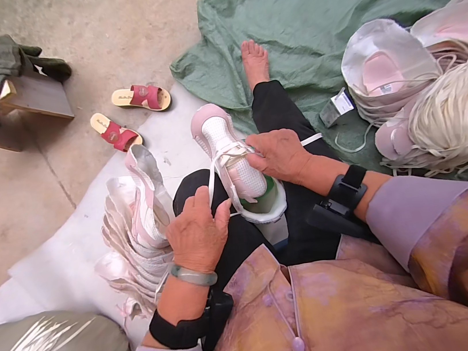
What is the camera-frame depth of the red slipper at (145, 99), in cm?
75.4
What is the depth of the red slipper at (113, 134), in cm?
76.7
